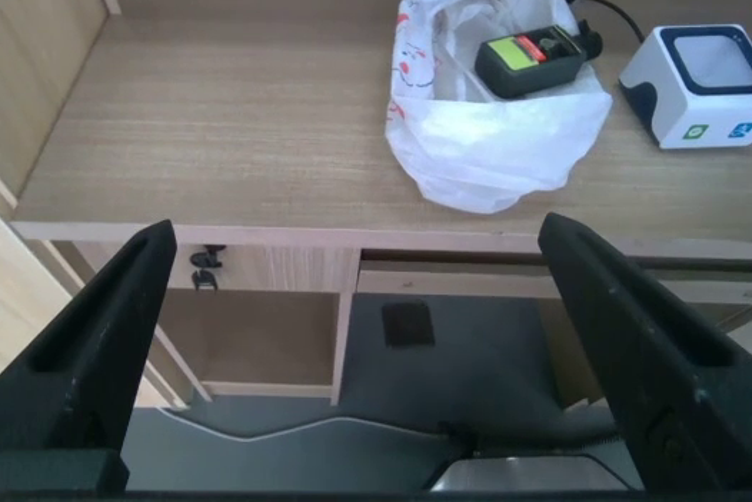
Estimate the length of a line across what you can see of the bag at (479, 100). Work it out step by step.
True size ≈ 18.8 cm
Edge pixels: (389, 100), (612, 100)
Size in pixels = 612 - 389 = 223 px
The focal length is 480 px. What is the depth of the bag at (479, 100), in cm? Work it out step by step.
Distance from the camera = focal length * true size / size in pixels = 480 * 18.8 / 223 = 40.5 cm
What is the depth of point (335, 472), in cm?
97.3
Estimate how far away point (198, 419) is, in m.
1.029
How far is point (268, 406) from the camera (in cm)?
104.3
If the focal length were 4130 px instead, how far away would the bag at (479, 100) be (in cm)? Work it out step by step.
Distance from the camera = focal length * true size / size in pixels = 4130 * 18.8 / 223 = 348.2 cm
